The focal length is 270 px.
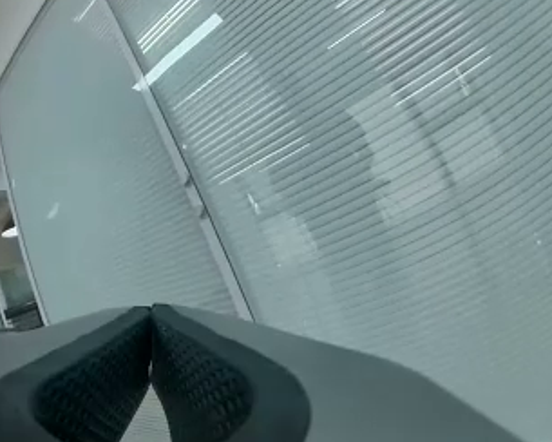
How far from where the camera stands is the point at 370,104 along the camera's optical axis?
0.620m

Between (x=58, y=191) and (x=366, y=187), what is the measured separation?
44.87 inches

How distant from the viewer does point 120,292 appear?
35.34 inches

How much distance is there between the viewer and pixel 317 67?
62.6cm

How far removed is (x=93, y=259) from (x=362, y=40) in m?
1.133

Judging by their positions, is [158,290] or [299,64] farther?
[158,290]

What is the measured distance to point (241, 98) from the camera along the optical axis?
2.234ft

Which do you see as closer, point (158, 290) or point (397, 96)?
point (397, 96)

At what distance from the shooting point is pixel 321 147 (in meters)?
0.665

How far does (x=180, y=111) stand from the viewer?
0.723 meters

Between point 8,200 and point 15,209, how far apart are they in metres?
0.116

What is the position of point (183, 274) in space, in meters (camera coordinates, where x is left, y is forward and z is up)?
(0.269, 0.812, -0.170)

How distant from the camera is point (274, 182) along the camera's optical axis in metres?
0.705

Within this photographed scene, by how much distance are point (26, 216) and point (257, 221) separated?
1.236m

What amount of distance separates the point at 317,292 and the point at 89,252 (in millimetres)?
835

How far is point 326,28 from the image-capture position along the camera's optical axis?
1.963 feet

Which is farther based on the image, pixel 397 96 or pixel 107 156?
pixel 107 156

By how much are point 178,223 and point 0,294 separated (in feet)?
6.494

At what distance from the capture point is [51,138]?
2.885ft

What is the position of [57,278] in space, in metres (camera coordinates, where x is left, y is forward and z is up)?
(0.976, 1.004, -0.318)

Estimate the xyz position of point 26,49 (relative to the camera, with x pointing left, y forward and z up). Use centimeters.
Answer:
(124.7, 84.1, 90.7)
